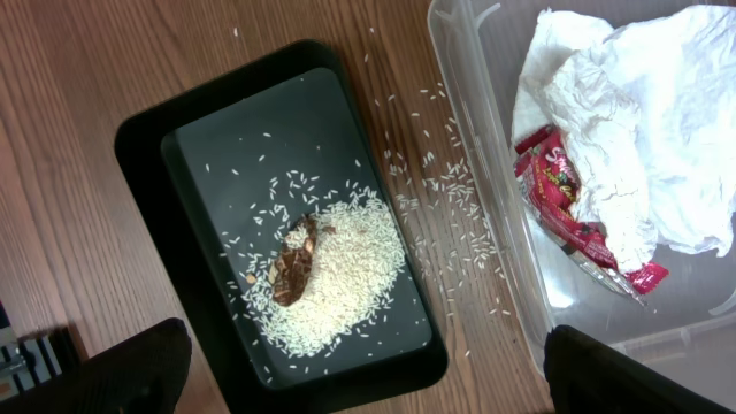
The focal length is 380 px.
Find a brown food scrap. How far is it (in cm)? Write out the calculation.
Pixel: (292, 265)
Opposite edges: (279, 302), (310, 219)
Apparent size = √((310 − 279)² + (302 − 219)²) = 89 px
Actual size ≈ 7.0 cm
Distance = focal length × actual size / apparent size = 380 × 7.0 / 89 = 29.9 cm
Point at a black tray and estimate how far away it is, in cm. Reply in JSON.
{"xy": [228, 110], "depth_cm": 30.3}
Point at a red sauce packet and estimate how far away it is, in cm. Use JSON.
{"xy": [545, 173], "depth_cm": 26.3}
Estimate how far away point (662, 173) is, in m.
0.26
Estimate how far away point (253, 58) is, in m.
0.30
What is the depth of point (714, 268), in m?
0.28
